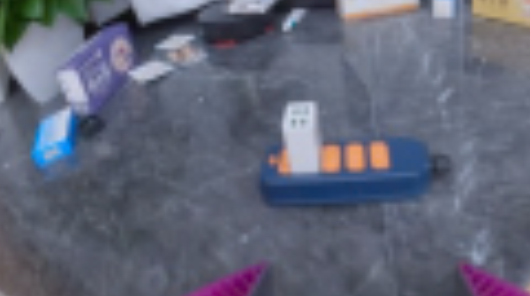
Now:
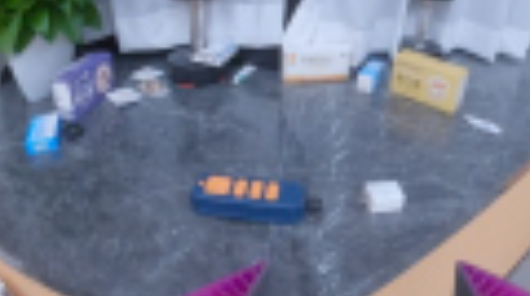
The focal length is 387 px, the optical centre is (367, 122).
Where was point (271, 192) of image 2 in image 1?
[378, 156]
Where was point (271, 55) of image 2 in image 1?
out of view
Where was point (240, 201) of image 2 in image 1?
[336, 177]
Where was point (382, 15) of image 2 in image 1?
out of view
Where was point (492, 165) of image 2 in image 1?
out of view
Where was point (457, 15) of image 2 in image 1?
out of view
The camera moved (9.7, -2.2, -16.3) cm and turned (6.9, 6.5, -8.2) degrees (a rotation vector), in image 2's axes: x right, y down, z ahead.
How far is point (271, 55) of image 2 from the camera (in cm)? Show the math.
In image 1: out of view, so can't triangulate
Estimated depth ≈ 99.0 cm
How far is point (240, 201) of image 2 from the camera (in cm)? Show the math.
In image 1: (336, 177)
Lens distortion: too large to triangulate
Estimated depth ≈ 51.0 cm
